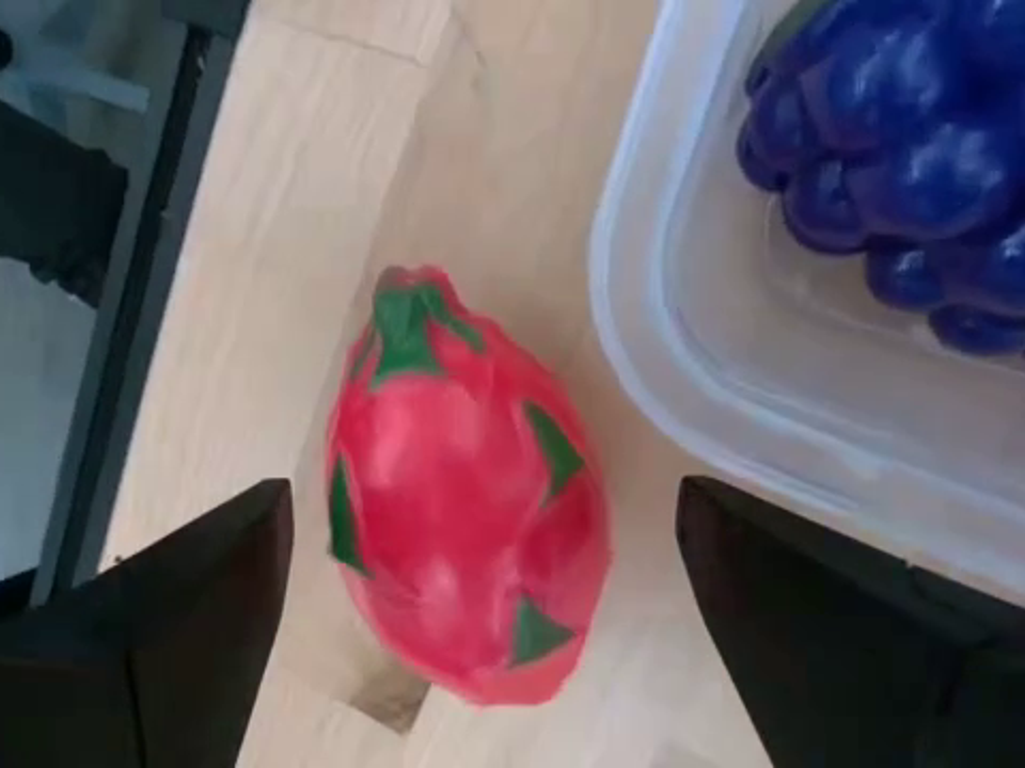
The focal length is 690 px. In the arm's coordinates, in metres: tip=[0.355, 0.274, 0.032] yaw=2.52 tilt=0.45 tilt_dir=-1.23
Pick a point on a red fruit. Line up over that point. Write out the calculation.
Red fruit: pixel (468, 515)
Where the gripper would land: (485, 505)
Error right in the picture ≈ 0.000 m
Error up in the picture ≈ 0.001 m
Picture right, in the arm's axes = (cos(yaw), sin(yaw)) = (cos(2.52), sin(2.52)) = (-0.813, 0.582)
Picture up, in the arm's axes = (-sin(yaw), cos(yaw)) = (-0.582, -0.813)
Move = error right × picture right + error up × picture up = 0.000 × (-0.813, 0.582) + 0.001 × (-0.582, -0.813) = (-0.001, -0.001) m
Target = tip + move = (0.355, 0.274) + (-0.001, -0.001) = (0.354, 0.273) m
Length of the move = √((-0.001)² + (-0.001)²) = 0.001 m
Lined up before the move (within 0.02 m)? 0.001 < 0.02, so yes
